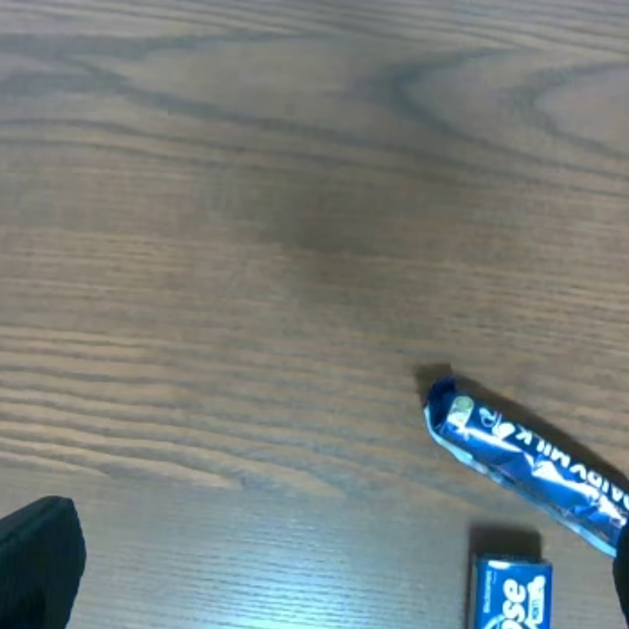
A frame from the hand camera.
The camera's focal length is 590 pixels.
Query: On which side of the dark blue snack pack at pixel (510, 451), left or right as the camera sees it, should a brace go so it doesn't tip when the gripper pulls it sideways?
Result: left
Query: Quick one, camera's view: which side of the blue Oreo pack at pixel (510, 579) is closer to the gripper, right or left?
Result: left
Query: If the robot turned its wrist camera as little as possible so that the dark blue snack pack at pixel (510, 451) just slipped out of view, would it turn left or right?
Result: left
